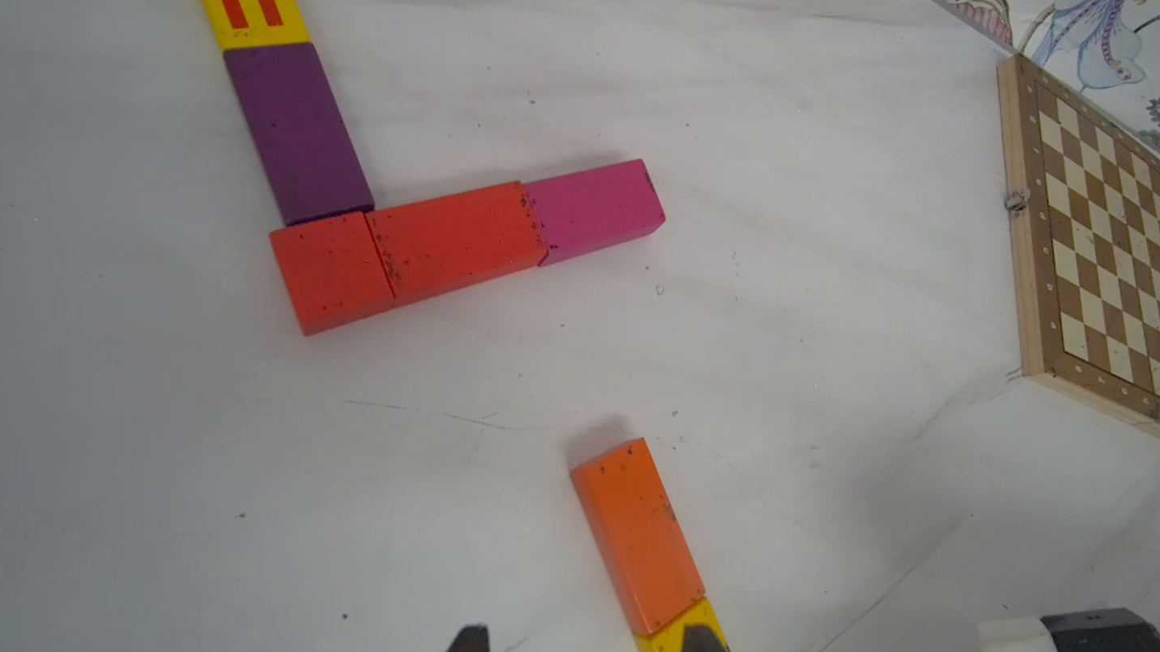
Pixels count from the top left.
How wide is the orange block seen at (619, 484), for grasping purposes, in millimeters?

31

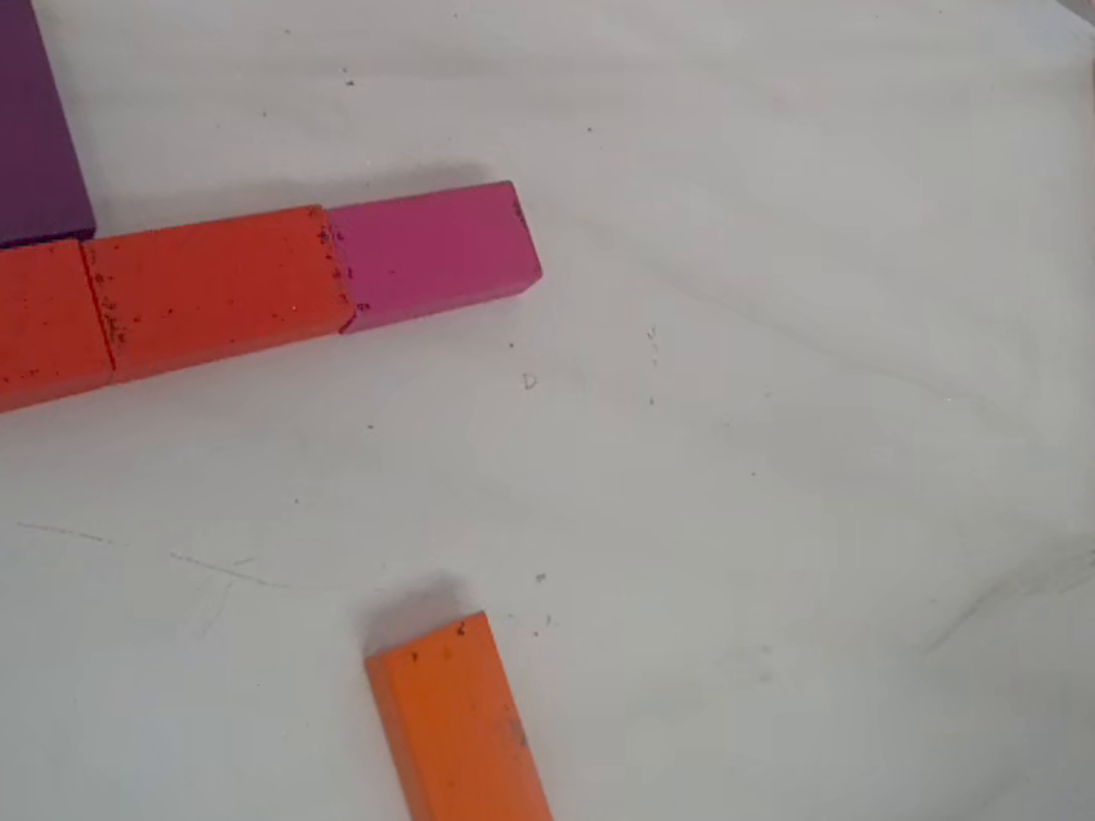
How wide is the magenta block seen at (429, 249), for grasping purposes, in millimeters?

30

